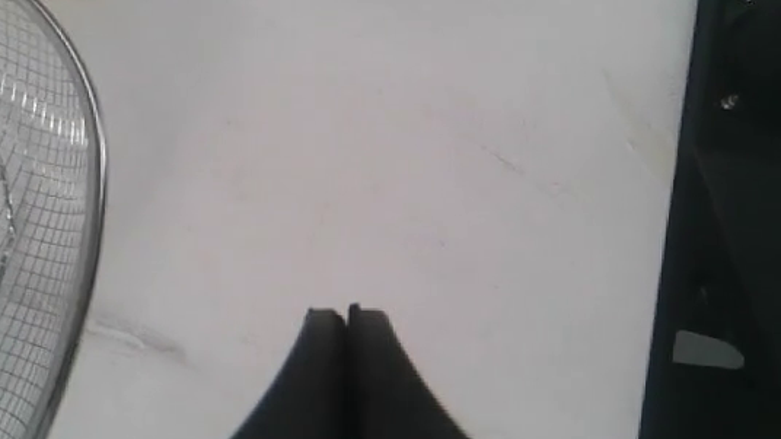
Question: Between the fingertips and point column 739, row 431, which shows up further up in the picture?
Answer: The fingertips

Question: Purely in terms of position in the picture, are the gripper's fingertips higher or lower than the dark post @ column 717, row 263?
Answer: Lower

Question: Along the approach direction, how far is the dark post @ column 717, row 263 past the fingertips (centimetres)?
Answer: Around 21.8 centimetres

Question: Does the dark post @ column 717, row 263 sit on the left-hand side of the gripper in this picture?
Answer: No

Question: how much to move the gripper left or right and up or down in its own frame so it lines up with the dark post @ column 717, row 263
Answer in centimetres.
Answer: 18.6 centimetres to the right, 9.7 centimetres down

